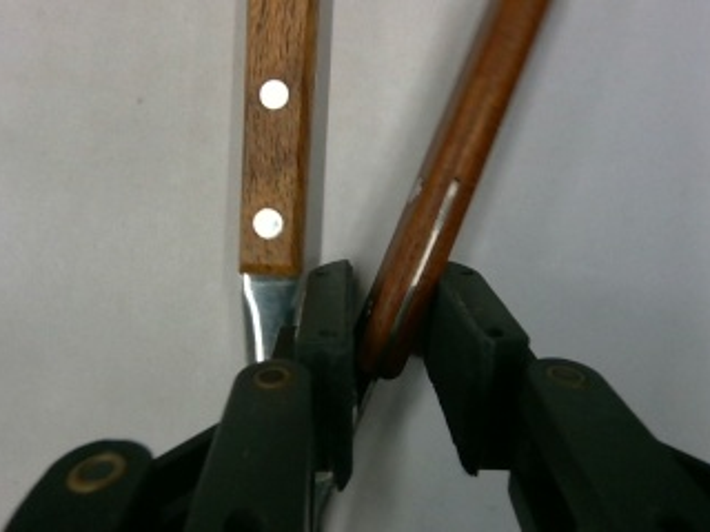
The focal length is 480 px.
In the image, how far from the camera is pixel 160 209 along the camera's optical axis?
0.112 metres

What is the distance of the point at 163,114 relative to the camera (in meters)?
0.111

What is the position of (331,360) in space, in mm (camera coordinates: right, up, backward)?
(-3, -13, -69)

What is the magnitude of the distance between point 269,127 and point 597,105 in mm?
74

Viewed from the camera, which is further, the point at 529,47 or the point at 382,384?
the point at 382,384

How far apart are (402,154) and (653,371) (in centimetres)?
7.5

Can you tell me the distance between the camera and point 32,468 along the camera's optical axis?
0.372ft

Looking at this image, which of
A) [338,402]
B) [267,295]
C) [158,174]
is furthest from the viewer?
[158,174]

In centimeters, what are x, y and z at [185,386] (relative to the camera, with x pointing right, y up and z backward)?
(-4.0, -2.8, -11.2)

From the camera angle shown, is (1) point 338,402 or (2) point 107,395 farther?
(2) point 107,395

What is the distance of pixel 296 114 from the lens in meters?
0.099

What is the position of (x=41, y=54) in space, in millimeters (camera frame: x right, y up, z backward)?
(-74, 50, -112)

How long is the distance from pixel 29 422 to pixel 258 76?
0.097 meters

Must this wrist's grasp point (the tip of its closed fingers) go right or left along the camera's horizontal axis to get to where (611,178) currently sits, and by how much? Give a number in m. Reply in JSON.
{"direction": "right", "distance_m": 0.049}

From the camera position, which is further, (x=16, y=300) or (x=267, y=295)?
(x=16, y=300)

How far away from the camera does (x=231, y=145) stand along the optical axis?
0.364 ft

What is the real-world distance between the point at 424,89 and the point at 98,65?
0.250 ft

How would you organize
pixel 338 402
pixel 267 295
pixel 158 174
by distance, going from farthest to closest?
pixel 158 174 > pixel 267 295 > pixel 338 402

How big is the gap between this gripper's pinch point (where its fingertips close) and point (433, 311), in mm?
27

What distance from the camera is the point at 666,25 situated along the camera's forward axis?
108 mm

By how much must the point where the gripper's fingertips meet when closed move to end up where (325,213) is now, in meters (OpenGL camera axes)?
(-0.015, 0.020, 0.003)

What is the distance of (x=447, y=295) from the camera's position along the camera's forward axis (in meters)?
0.082

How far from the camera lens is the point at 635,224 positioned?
10.9 centimetres

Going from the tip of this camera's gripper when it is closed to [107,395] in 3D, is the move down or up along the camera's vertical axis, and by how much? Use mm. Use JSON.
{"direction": "down", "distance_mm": 23}

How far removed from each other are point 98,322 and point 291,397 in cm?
7.2

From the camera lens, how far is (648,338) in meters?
0.109

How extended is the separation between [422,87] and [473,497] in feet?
0.311
